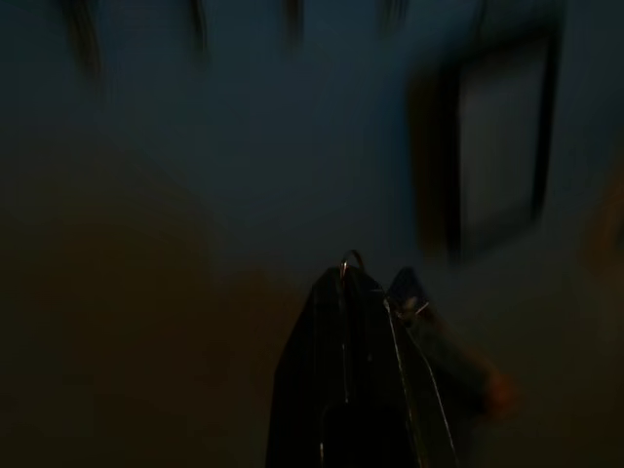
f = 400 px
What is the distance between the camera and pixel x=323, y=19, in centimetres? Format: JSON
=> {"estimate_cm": 14.4}
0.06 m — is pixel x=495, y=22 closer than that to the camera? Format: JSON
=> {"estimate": false}
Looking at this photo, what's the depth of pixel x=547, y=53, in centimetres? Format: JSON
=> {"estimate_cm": 16.4}
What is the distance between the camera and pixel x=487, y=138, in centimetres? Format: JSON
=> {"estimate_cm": 17.1}
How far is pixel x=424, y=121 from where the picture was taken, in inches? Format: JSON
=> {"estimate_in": 6.8}
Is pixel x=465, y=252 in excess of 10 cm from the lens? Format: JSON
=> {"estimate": true}
